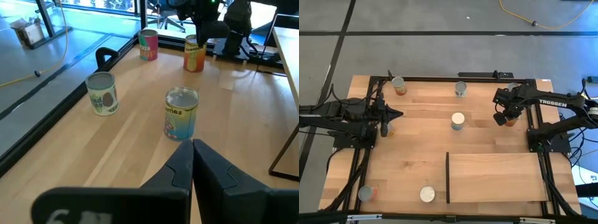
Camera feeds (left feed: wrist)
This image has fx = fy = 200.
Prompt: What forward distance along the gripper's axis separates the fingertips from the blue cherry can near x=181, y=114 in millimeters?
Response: 267

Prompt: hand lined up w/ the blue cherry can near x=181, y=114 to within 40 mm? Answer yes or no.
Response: no

